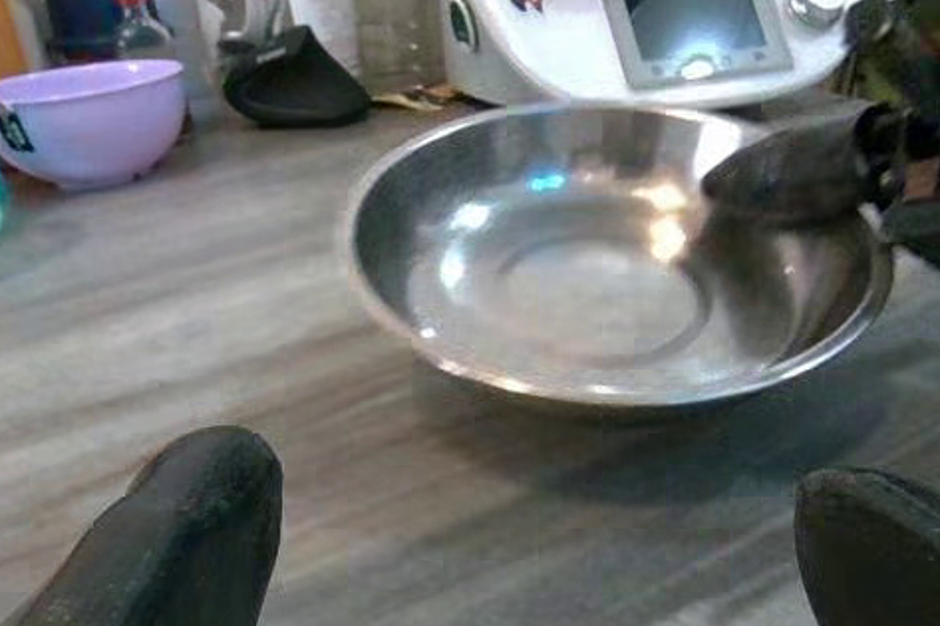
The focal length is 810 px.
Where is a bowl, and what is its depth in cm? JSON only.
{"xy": [543, 245], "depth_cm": 29.3}
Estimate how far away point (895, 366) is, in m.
0.247
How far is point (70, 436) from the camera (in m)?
0.256
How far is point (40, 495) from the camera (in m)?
0.230
